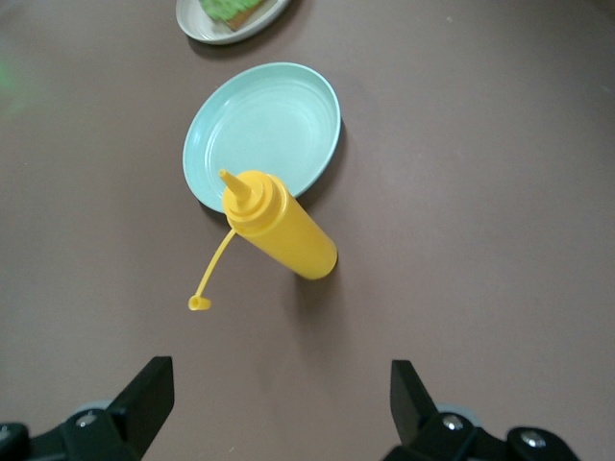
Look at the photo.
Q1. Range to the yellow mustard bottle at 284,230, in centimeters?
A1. 26.3

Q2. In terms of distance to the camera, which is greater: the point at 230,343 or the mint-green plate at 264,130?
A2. mint-green plate at 264,130

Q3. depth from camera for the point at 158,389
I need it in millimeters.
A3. 135

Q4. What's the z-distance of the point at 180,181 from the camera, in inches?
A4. 18.7

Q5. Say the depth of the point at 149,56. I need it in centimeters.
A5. 58.5

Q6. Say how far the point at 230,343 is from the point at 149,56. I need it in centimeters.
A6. 47.7

